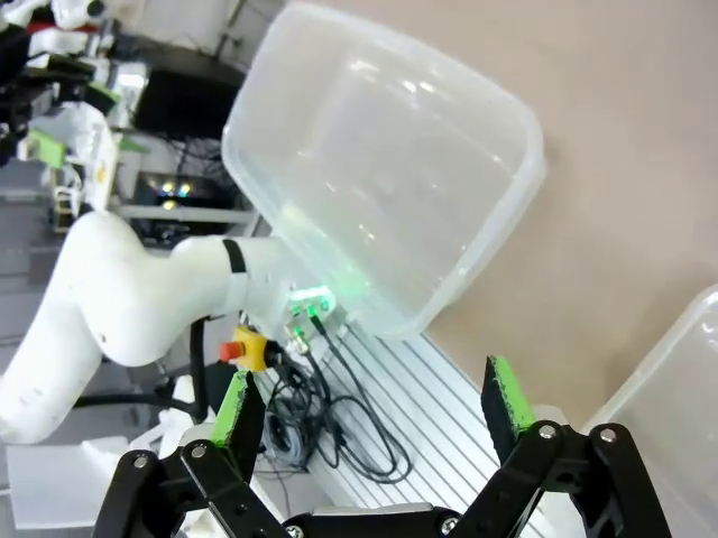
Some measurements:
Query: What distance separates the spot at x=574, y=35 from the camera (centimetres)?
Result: 28.3cm
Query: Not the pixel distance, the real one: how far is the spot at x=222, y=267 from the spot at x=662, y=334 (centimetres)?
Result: 49.4cm
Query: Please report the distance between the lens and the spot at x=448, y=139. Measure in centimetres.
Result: 37.2cm
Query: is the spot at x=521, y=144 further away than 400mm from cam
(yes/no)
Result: no
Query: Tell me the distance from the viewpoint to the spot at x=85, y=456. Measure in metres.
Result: 0.747m
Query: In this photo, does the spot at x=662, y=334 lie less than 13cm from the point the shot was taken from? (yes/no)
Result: no
